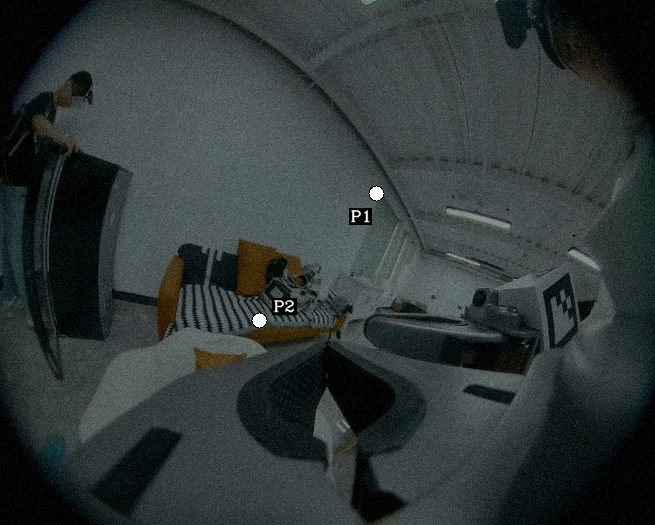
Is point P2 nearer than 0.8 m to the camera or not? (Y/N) N
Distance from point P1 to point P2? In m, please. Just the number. 2.73
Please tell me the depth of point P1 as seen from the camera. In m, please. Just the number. 2.62
